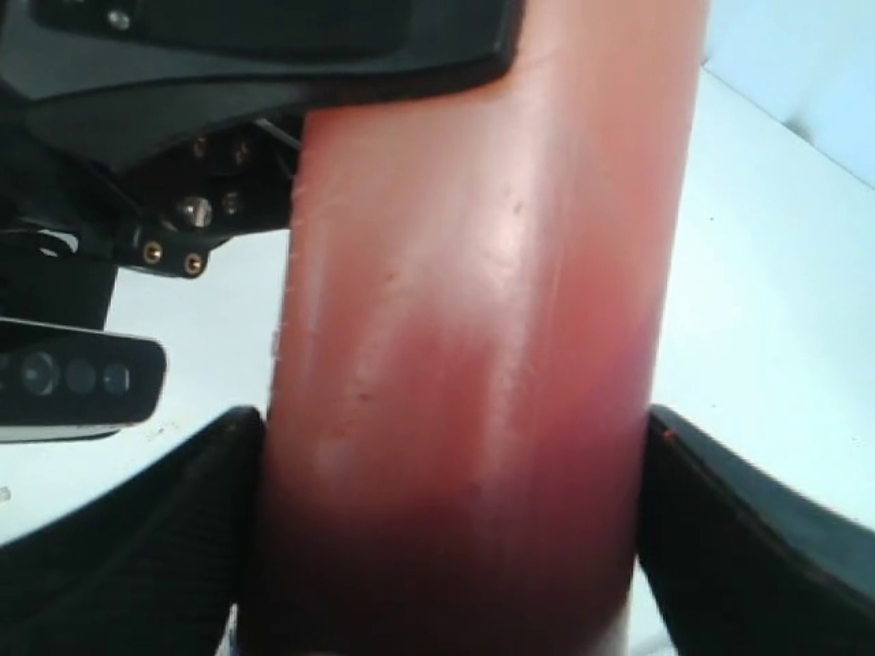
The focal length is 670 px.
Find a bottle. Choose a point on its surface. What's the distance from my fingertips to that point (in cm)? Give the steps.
Where the fingertips would meet: at (445, 491), depth ~ 12.0 cm
Bottle: at (479, 269), depth ~ 9.1 cm
Ahead = object depth - fingertip depth = 9.1 - 12.0 = -2.9 cm
Right of the fingertips ~ 0.4 cm
Down from the fingertips ~ -3.8 cm
Distance = sqrt(ahead**2 + right**2 + down**2) = sqrt((-2.9)**2 + 0.4**2 + (-3.8)**2) = 4.8 cm
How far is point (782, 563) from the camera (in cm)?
7.1
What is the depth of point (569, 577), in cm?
9.6
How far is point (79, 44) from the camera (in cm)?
9.0
